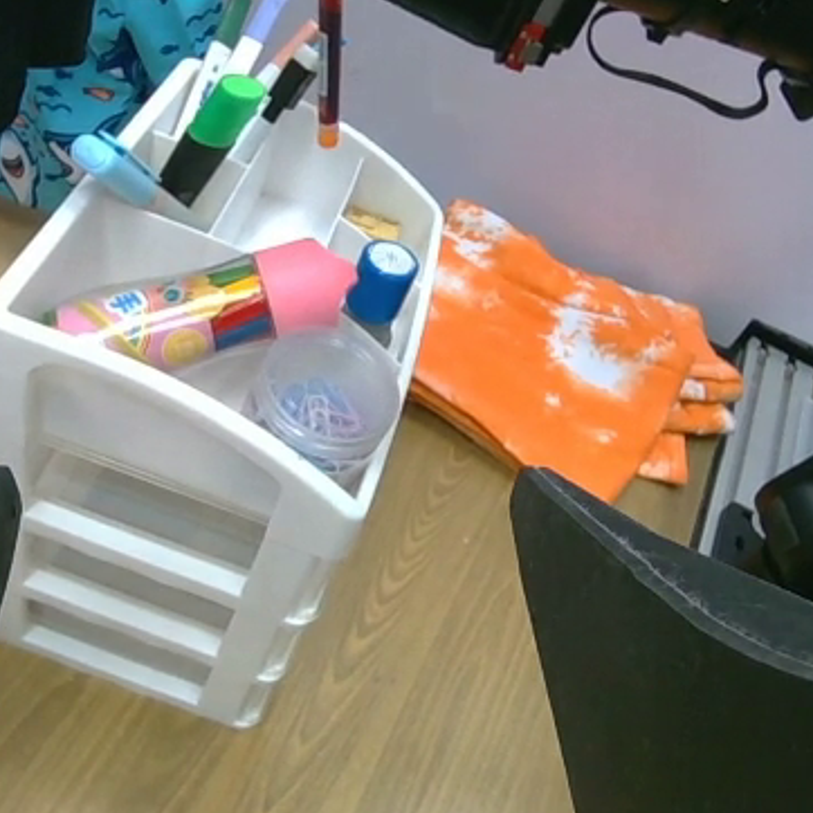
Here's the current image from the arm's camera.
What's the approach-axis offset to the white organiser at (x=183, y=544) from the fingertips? That'd be 12.4 cm.
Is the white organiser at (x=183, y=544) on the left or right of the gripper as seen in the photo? Left for the white organiser at (x=183, y=544).
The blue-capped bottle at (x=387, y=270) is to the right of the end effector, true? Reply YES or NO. YES
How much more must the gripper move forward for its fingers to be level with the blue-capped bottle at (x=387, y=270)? The blue-capped bottle at (x=387, y=270) is 20.8 cm ahead.
